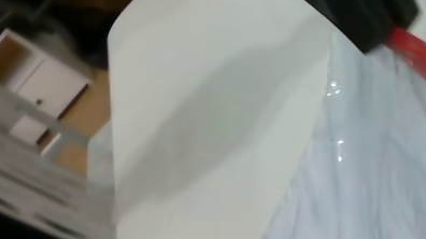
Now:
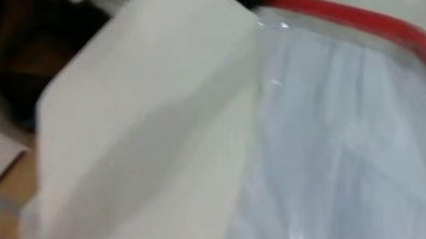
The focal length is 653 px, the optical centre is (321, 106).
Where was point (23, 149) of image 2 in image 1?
[87, 82]
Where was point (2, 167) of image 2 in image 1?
[69, 99]
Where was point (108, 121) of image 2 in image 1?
[176, 59]
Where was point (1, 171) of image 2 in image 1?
[68, 103]
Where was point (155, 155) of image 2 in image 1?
[224, 95]
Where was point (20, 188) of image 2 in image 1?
[86, 120]
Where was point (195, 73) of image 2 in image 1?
[264, 12]
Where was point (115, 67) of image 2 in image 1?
[182, 4]
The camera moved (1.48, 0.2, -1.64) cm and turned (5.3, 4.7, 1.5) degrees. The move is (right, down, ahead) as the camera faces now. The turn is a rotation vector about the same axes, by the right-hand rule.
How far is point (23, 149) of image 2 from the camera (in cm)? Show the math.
Match in image 1: (87, 82)
Lens distortion: small
Without the rotation = (87, 82) rotated by (-5.3, -4.7, -1.5) degrees = (24, 150)
Disparity in x = 24 - 23 = 1 px, too small to triangulate
Depth by eye ~ 303.1 cm
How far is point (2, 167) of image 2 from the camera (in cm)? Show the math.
Match in image 1: (69, 99)
Lens distortion: too large to triangulate
Depth by eye ~ 305.0 cm
